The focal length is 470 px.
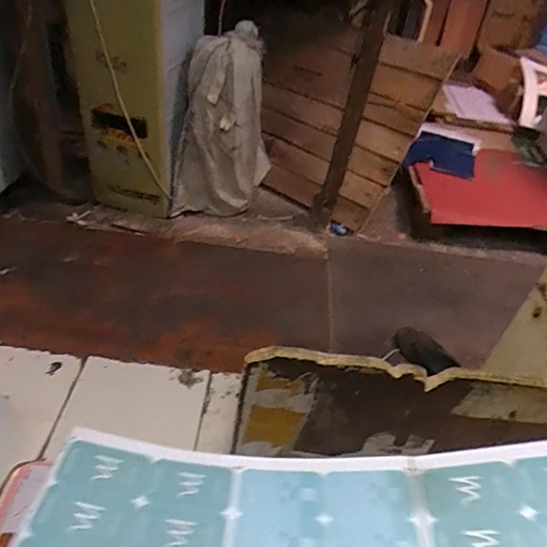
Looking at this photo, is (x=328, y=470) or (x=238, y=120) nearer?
(x=328, y=470)

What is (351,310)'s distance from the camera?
1.422 m

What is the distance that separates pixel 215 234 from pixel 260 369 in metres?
0.957

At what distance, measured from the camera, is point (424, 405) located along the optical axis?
2.275 ft

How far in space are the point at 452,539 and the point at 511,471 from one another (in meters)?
0.098

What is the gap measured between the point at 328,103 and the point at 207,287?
0.878 metres

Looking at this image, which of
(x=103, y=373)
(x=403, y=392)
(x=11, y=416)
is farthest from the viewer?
(x=103, y=373)

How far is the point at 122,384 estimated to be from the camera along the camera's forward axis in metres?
1.103

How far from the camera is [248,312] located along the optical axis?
155.9 cm

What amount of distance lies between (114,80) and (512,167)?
5.544 ft

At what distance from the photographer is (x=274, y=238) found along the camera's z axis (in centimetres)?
158.8

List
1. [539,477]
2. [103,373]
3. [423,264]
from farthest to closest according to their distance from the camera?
[423,264]
[103,373]
[539,477]

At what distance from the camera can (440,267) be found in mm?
1629

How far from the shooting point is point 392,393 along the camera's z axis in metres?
0.681

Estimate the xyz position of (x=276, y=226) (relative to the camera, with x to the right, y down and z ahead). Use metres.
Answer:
(0.009, -0.166, 1.642)

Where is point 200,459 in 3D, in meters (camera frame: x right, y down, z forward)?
(-0.088, 0.223, 0.560)

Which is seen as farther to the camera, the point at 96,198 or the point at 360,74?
the point at 96,198

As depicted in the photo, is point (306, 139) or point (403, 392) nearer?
point (403, 392)

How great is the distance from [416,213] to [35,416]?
4.530 feet

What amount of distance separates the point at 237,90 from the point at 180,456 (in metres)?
1.106

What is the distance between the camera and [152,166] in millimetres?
1651

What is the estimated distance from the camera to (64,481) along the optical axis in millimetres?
492

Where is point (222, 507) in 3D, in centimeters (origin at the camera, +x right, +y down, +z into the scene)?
(-5.5, 25.3, 50.7)
